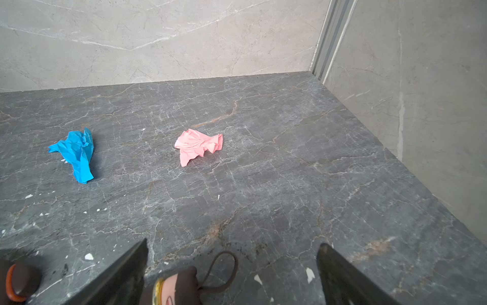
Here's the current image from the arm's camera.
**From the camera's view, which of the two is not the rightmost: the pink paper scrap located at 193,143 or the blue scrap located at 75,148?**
the blue scrap

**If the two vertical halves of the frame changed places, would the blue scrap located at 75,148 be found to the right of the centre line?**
yes

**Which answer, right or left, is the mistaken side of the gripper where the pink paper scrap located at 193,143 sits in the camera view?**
right

